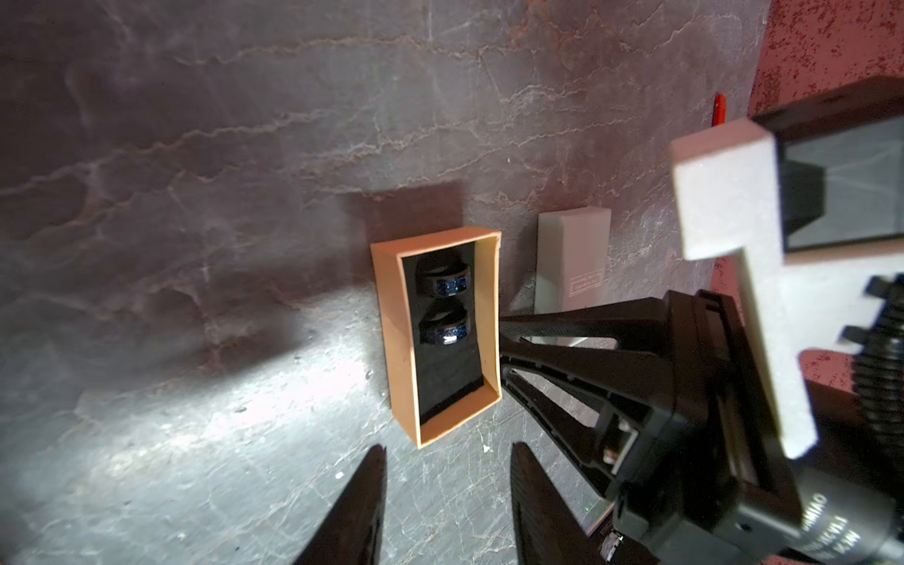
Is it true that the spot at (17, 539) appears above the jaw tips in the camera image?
no

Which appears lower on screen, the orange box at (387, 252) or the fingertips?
the fingertips

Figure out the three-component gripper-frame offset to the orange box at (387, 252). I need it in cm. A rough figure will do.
2 to the left, 4 up and 4 forward

